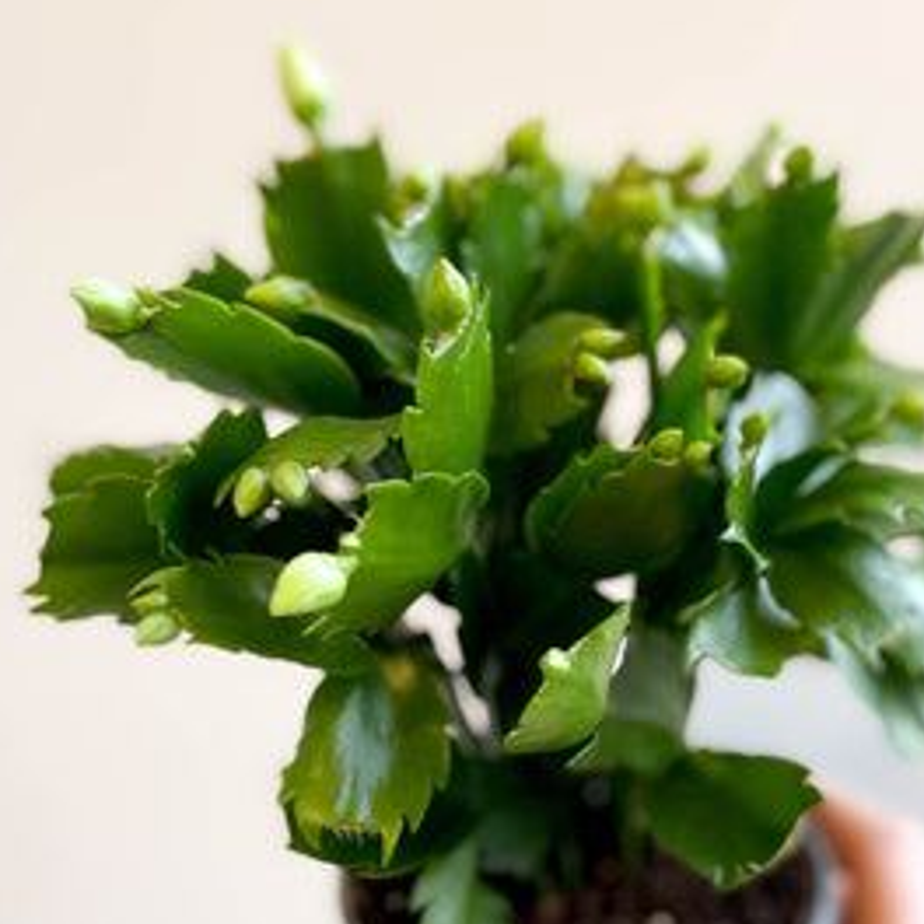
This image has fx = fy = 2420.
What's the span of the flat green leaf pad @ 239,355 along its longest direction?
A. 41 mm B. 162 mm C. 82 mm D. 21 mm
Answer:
A. 41 mm
